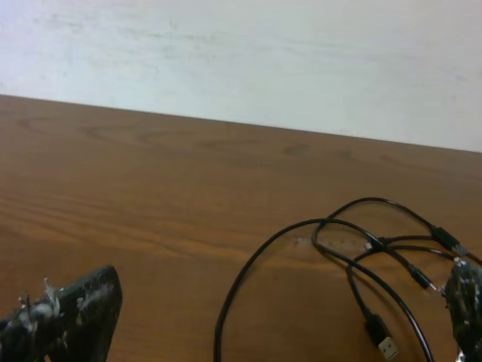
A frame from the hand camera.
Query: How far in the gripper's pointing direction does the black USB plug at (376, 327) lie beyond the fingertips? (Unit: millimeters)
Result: approx. 119 mm
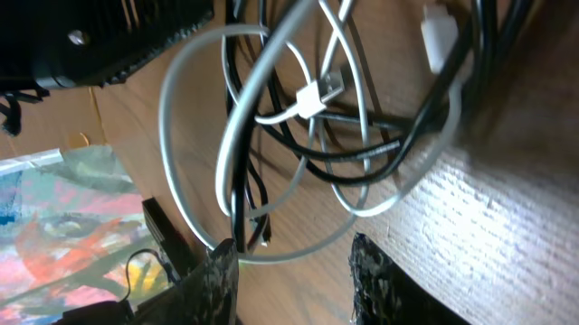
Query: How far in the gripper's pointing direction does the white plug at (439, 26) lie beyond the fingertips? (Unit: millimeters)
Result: approx. 34 mm
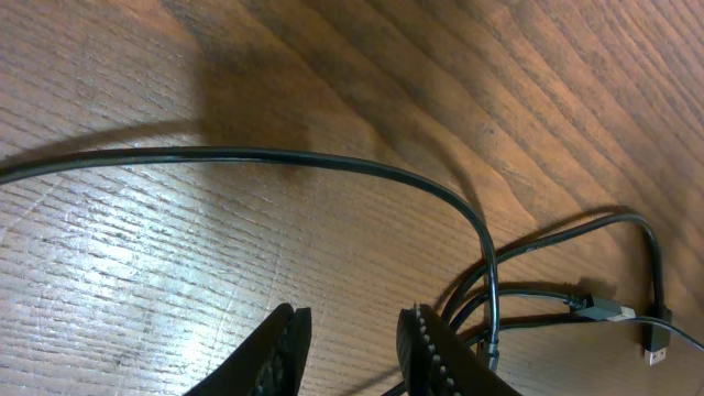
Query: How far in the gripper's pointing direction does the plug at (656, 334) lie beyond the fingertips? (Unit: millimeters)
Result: approx. 93 mm
